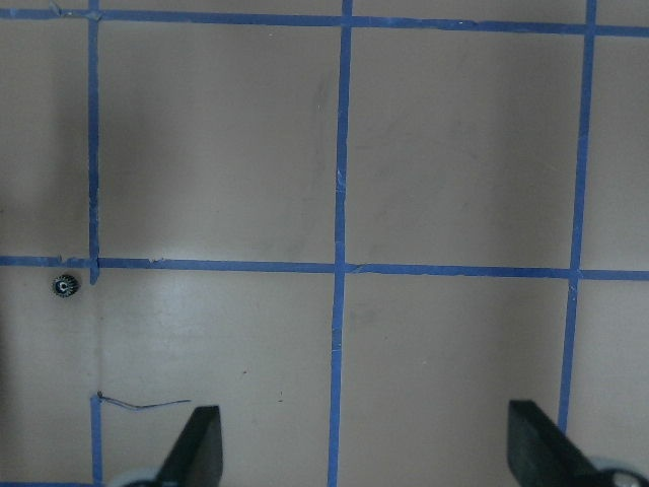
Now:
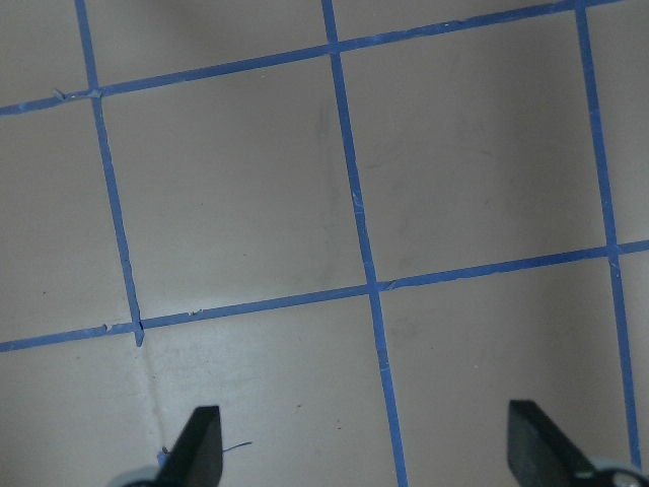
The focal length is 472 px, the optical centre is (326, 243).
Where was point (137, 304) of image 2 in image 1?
[97, 241]
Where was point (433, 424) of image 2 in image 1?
[373, 411]
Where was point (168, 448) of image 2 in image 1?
[104, 394]
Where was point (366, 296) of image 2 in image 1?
[332, 275]
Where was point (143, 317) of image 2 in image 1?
[101, 255]
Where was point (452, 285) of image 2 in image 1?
[417, 279]
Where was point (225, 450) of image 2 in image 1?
[161, 404]
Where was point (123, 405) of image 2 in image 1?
[64, 341]
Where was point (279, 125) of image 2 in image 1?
[277, 87]
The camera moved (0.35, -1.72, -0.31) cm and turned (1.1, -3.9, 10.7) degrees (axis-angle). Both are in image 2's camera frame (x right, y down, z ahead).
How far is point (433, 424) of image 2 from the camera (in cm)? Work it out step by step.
In image 1: (373, 411)
Lens distortion: small
Without the rotation = (373, 411) rotated by (-1.1, 3.9, -10.7) degrees = (438, 408)
Parallax in y = 408 - 424 = -16 px
Pixels from centre = 408 - 243 = 165 px
Depth = (focal length * move down - pixels from centre * move ahead) / parallax = (472 * (-1.72) - 165 * (-0.31)) / (-16) = (-811.84 - (-51.15)) / (-16) = -760.69 / (-16) = 47.5 cm
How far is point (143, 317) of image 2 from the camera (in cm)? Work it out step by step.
In image 1: (101, 255)
Lens distortion: small
Without the rotation = (101, 255) rotated by (-1.1, 3.9, -10.7) degrees = (146, 301)
Parallax in y = 301 - 317 = -16 px
Pixels from centre = 301 - 243 = 58 px
Depth = (focal length * move down - pixels from centre * move ahead) / parallax = (472 * (-1.72) - 58 * (-0.31)) / (-16) = (-811.84 - (-17.98)) / (-16) = -793.86 / (-16) = 49.6 cm
